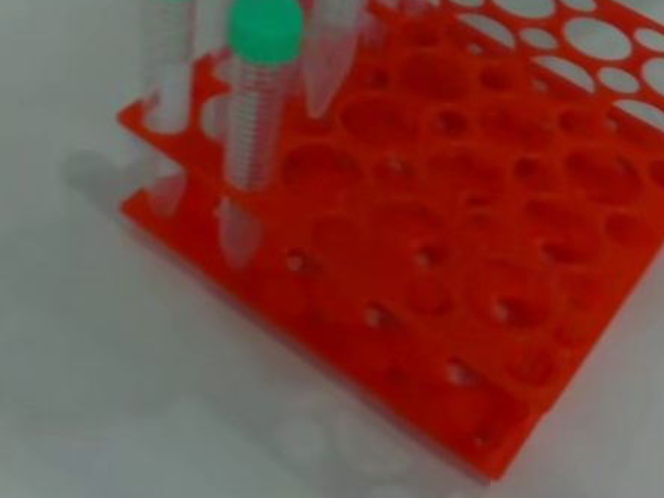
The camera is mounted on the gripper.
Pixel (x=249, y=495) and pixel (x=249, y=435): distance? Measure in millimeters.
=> 20 mm
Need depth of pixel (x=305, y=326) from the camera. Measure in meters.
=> 0.305 m
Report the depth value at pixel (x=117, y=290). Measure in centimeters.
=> 30.7 cm
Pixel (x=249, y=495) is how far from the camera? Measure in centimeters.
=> 27.0 cm
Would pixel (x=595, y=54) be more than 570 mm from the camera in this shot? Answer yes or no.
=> no
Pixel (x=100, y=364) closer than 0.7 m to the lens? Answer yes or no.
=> yes
